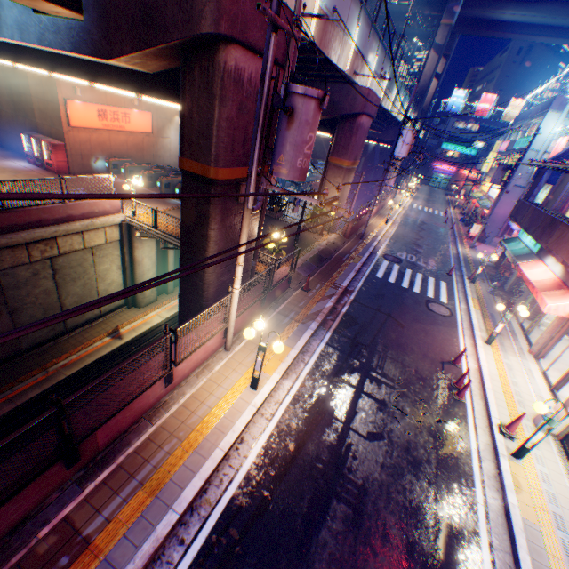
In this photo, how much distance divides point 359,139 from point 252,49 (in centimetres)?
1416

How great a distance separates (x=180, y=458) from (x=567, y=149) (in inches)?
924

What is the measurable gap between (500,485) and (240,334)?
8195 millimetres

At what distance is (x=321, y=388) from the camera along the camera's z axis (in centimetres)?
885

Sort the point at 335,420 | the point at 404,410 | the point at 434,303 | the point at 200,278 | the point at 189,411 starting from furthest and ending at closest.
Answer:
the point at 434,303
the point at 200,278
the point at 404,410
the point at 335,420
the point at 189,411

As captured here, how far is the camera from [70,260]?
47.5 feet

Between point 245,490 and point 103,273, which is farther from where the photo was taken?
point 103,273

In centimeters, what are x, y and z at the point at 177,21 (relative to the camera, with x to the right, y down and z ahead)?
(-238, -583, 631)

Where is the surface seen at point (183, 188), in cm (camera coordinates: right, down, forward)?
(-313, -296, 881)

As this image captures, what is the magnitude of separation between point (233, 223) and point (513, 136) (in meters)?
43.1

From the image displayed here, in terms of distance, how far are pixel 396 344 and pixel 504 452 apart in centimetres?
458

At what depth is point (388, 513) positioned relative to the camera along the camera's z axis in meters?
6.23

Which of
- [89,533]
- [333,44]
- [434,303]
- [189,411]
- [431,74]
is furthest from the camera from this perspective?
[431,74]

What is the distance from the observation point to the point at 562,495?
7.19 meters

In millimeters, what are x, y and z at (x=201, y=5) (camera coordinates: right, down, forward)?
(-1747, -5859, 5980)

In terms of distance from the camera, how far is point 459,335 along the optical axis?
519 inches

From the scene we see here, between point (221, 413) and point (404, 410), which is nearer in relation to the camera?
point (221, 413)

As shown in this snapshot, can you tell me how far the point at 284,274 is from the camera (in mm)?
12195

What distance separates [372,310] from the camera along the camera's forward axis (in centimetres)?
1351

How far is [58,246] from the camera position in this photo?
13.7 meters

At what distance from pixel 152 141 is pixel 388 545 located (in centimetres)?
2959

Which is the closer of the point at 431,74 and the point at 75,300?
the point at 75,300

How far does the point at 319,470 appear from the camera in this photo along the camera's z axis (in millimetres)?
6703
